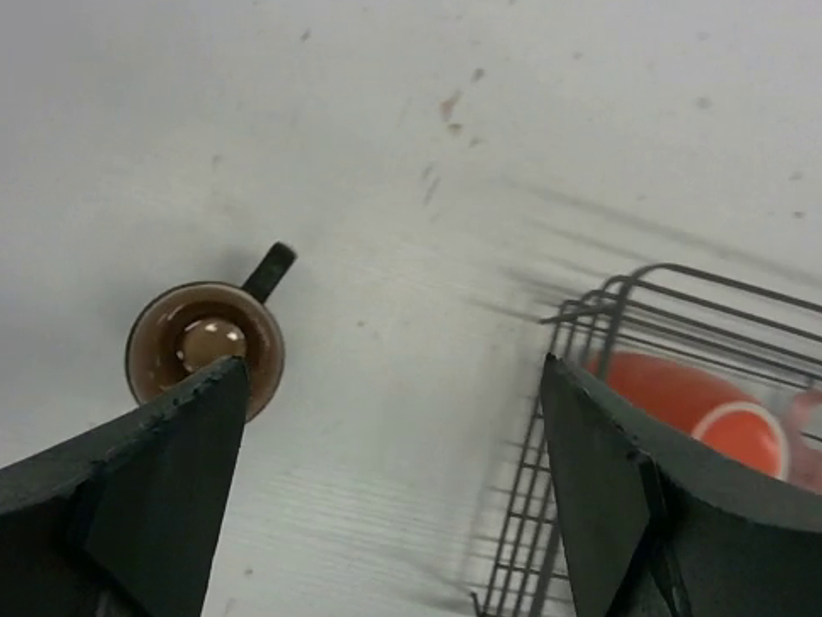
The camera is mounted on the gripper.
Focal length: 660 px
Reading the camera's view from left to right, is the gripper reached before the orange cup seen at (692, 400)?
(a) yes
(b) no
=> a
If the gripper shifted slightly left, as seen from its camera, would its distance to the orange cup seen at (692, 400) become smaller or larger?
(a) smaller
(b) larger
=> b
